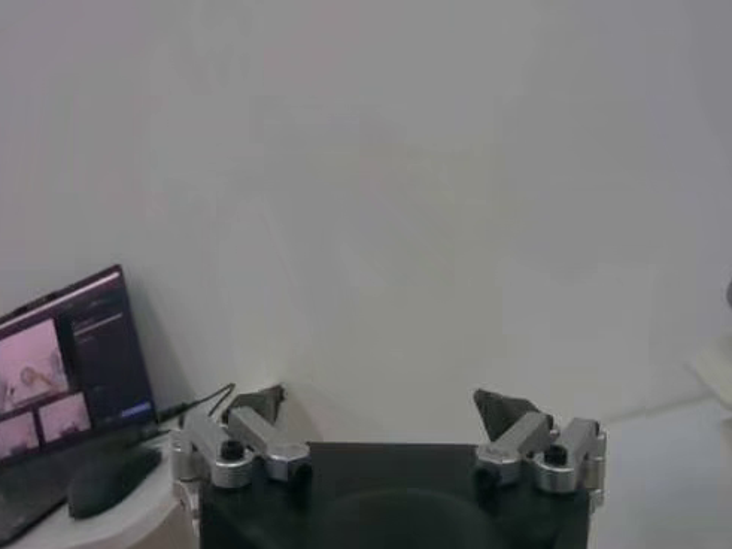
The camera sees the laptop seen at 61,366 at a depth of 78.2cm.
The spot at pixel 527,334 is at a depth of 65.6cm.
From the camera's viewpoint, the farther of the spot at pixel 685,294 and the spot at pixel 79,527 is the spot at pixel 685,294.
